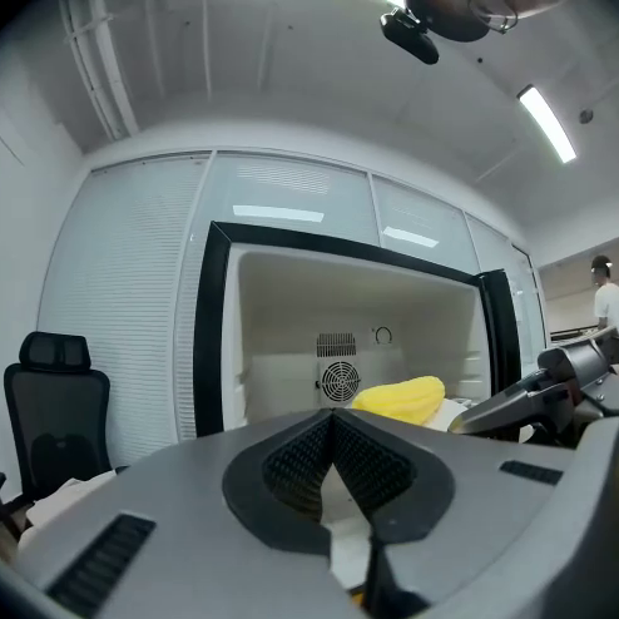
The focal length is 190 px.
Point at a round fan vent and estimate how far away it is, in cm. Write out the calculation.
Location: (338, 380)
Endpoints: (326, 395), (354, 368)
Apparent size = √((354 − 326)² + (395 − 368)²) = 39 px
Actual size ≈ 7.5 cm
Depth = focal length × actual size / apparent size = 190 × 7.5 / 39 = 36.5 cm
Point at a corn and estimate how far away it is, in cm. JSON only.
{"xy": [411, 401], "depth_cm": 16.9}
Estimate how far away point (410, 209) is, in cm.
122.2
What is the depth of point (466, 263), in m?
1.317
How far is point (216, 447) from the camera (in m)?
0.060
